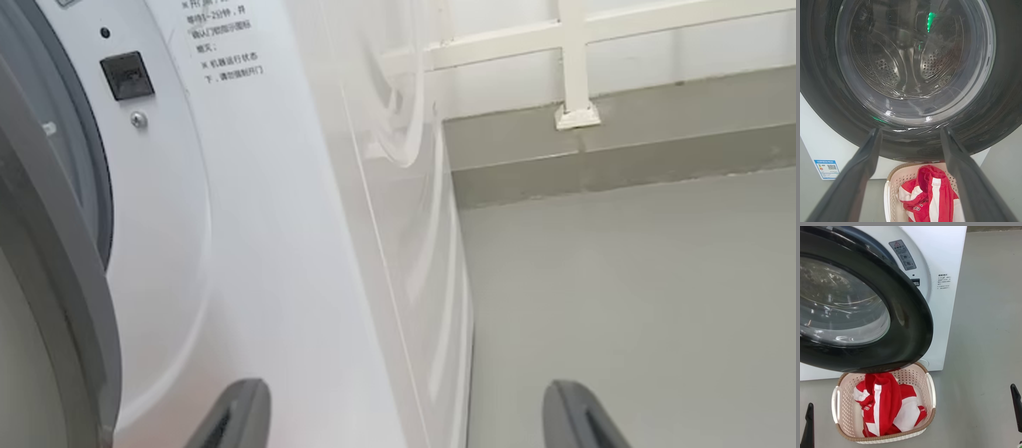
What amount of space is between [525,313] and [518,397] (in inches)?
6.22

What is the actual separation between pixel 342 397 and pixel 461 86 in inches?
35.29

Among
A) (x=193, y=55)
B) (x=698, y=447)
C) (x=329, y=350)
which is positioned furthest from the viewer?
(x=698, y=447)

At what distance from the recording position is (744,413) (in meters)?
0.66

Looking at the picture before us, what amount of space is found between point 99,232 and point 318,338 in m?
0.15

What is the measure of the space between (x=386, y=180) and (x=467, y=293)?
38.7cm

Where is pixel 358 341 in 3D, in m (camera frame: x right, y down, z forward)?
(-0.024, 0.070, 0.403)

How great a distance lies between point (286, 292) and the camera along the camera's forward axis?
392mm

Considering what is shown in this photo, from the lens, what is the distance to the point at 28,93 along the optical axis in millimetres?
365

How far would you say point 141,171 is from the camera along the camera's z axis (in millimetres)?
387

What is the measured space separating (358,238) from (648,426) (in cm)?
43.7

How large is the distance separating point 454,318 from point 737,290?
14.64 inches

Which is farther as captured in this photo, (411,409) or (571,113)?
(571,113)

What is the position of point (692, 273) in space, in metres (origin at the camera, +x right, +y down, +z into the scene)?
(0.372, 0.065, 0.880)

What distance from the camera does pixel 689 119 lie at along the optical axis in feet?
3.67

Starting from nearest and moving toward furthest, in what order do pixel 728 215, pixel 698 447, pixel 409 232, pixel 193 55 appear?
pixel 193 55
pixel 409 232
pixel 698 447
pixel 728 215

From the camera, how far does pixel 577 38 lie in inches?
43.65

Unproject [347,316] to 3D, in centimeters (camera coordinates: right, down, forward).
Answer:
(-3.0, 5.4, 39.5)

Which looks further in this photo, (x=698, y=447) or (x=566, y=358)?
(x=566, y=358)

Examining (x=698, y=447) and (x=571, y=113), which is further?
(x=571, y=113)

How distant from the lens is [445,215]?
28.21 inches

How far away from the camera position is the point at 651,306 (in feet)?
2.76

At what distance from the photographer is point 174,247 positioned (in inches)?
16.01
